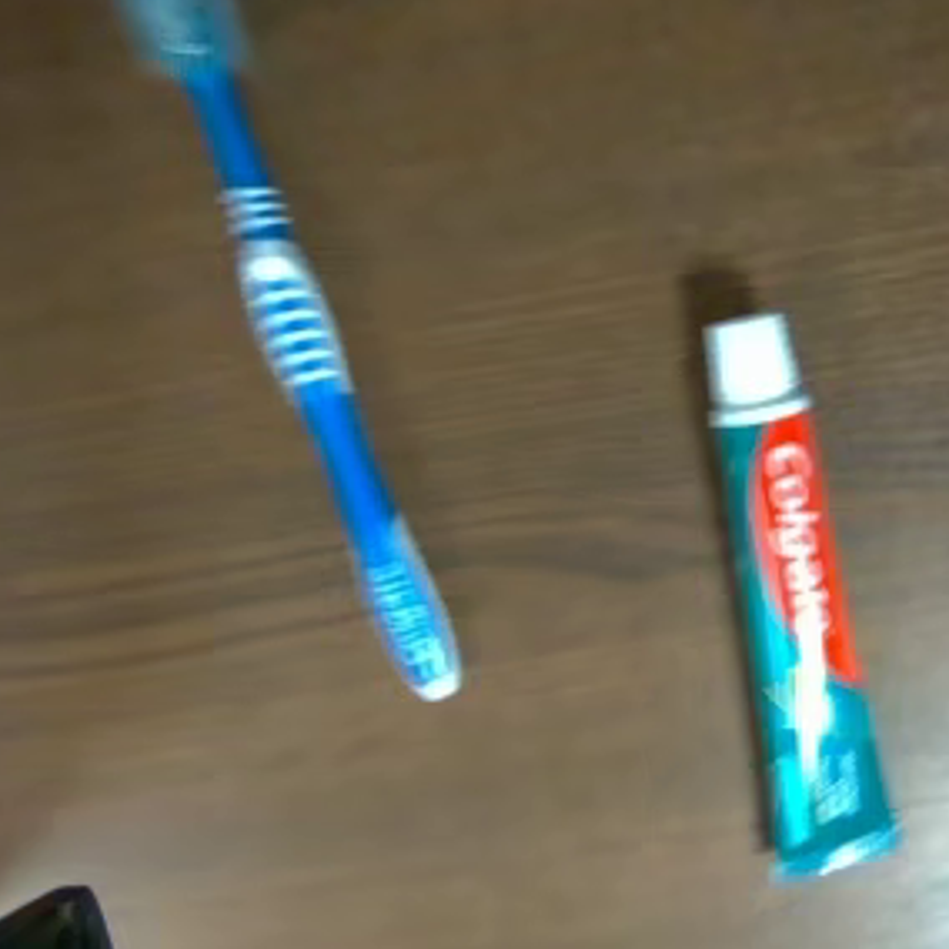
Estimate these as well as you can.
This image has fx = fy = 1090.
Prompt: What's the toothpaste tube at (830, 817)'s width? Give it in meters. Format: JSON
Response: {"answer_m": 0.024}

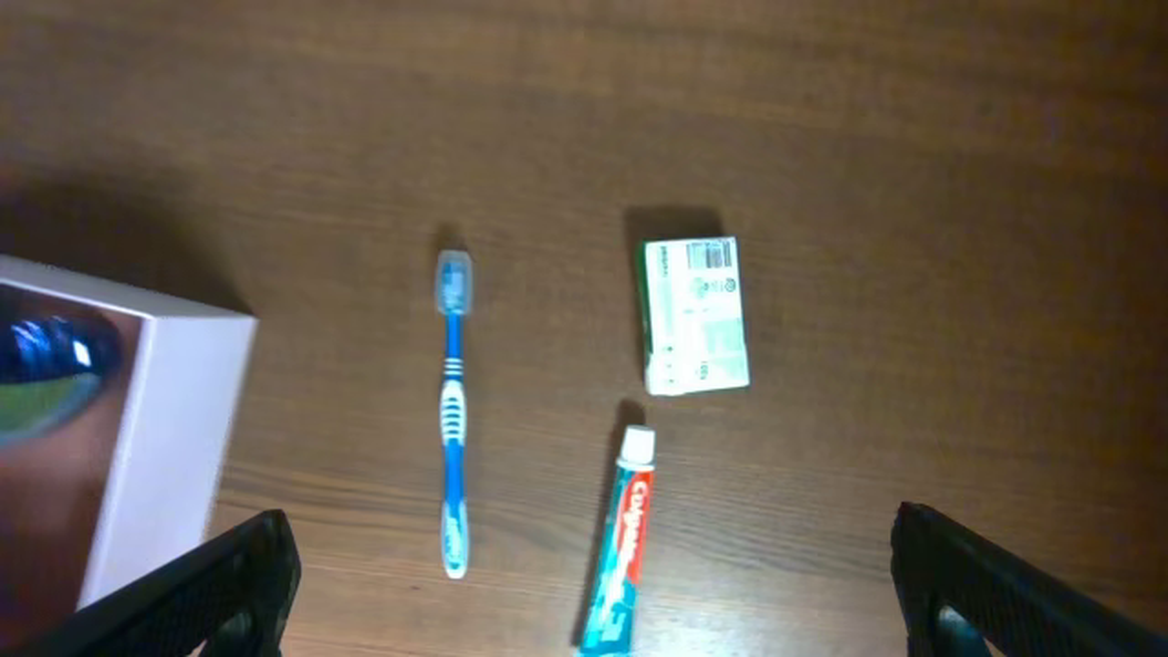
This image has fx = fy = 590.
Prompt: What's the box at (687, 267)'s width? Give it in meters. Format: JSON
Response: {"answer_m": 0.056}

